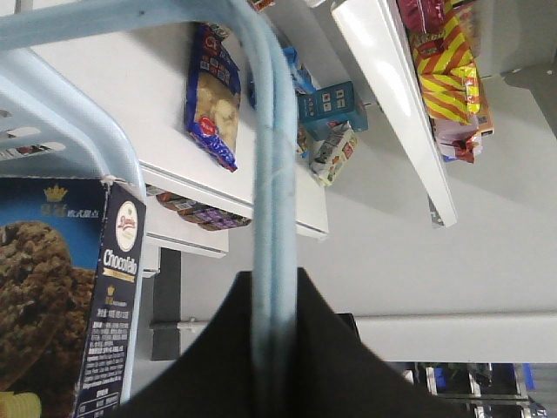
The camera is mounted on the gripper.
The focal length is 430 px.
Out of the spot at pixel (540, 238) and the spot at pixel (105, 145), which is closer in?
The spot at pixel (105, 145).
how far away is the spot at pixel (366, 332) from the camera in this shot
Report lengths in cm.
115.5cm.
What is the depth value of the spot at pixel (179, 258)? Report lengths in cm.
144.2cm.
Out of the spot at pixel (224, 154) and the spot at pixel (399, 299), which one is the farther away?
The spot at pixel (399, 299).
Estimate depth: the spot at pixel (313, 246). Report lengths in cm.
127.5cm.
In three-dimensional space, how far apart are the spot at pixel (366, 332) and the spot at pixel (399, 299)? Report lengths in cm.
12.6cm.
